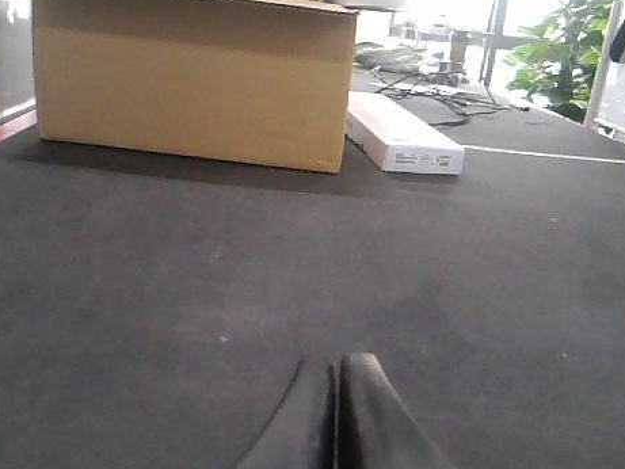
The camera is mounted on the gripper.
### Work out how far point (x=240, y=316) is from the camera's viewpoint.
0.549m.

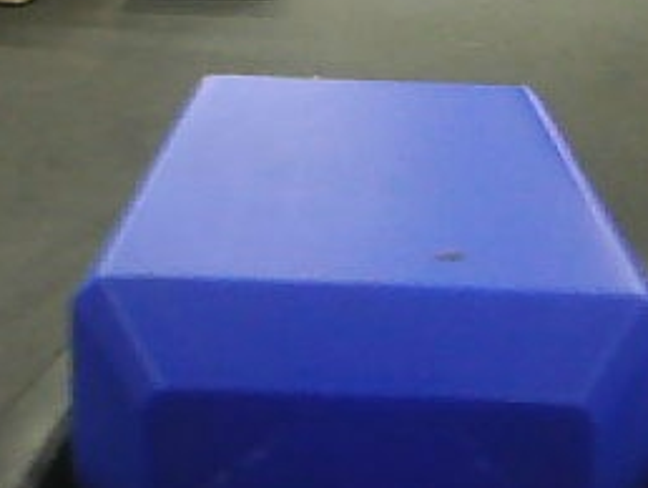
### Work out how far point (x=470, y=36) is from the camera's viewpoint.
1.047m.

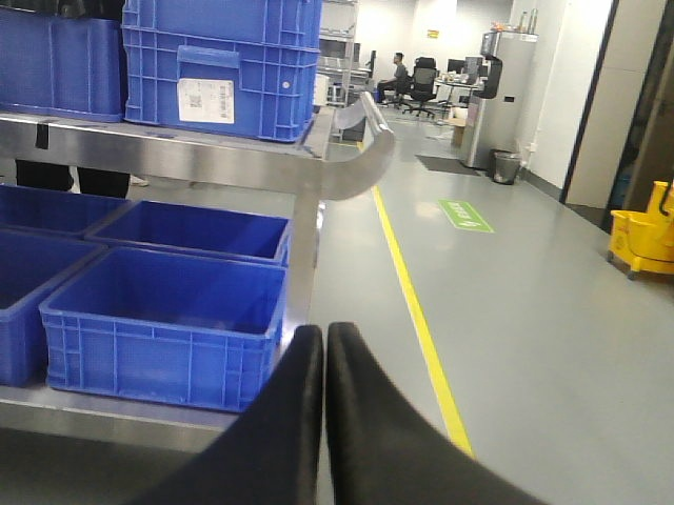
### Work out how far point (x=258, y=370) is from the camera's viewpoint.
0.924m.

